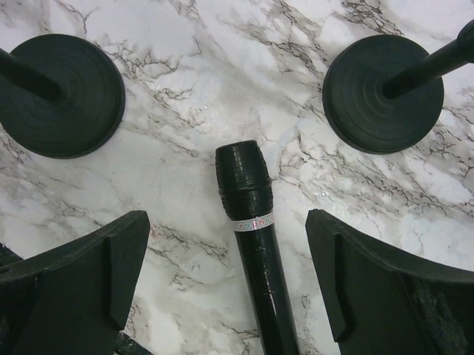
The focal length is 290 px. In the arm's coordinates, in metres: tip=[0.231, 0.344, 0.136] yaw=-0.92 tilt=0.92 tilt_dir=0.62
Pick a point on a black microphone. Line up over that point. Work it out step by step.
Black microphone: at (244, 181)
Where the gripper would land: (228, 208)
Gap right in the image ~ 0.014 m
Gap up in the image ~ 0.022 m
Image right, in the arm's axes = (cos(yaw), sin(yaw)) = (cos(-0.92), sin(-0.92)) = (0.606, -0.796)
Image up, in the arm's axes = (-sin(yaw), cos(yaw)) = (0.796, 0.606)
Move = gap right * image right + gap up * image up = 0.014 * (0.606, -0.796) + 0.022 * (0.796, 0.606) = (0.026, 0.002) m
Target = tip + move = (0.231, 0.344) + (0.026, 0.002) = (0.257, 0.346) m
Distance to move = sqrt(0.026**2 + 0.002**2) = 0.026 m
Lined up to begin with (within 0.02 m)? 0.026 >= 0.02, so no
